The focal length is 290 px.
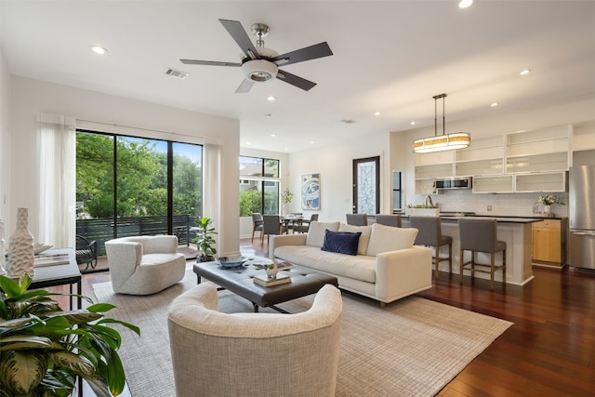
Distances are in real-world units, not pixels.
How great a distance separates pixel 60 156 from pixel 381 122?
5.93 metres

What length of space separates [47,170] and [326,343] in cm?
507

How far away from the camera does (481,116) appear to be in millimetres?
6180

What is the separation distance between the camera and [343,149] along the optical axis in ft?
28.0

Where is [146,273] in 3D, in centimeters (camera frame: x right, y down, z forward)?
(-183, 91, 352)

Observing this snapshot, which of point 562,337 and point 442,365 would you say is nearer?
point 442,365

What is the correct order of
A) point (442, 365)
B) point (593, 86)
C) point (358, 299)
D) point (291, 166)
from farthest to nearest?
1. point (291, 166)
2. point (593, 86)
3. point (358, 299)
4. point (442, 365)

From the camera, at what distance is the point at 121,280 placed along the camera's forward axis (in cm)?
359

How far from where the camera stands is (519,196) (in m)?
5.97

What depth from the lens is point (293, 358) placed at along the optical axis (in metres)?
1.04

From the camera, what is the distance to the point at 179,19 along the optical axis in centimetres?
284

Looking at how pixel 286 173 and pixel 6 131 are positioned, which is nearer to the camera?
pixel 6 131

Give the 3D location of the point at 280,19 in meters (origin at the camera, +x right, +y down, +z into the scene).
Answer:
(-0.17, -1.73, 2.82)

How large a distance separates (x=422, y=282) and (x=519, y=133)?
440cm

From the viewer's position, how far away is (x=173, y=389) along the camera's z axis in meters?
1.87

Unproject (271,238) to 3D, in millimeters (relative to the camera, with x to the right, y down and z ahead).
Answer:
(-417, 652, 4754)

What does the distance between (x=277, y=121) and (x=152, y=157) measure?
105 inches

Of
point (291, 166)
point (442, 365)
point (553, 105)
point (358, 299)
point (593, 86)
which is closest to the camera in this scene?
point (442, 365)

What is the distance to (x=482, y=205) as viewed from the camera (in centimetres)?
642

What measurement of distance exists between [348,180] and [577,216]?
484 centimetres

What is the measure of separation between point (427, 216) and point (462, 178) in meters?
2.54

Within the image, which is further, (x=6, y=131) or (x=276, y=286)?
(x=6, y=131)

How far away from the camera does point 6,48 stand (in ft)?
11.2
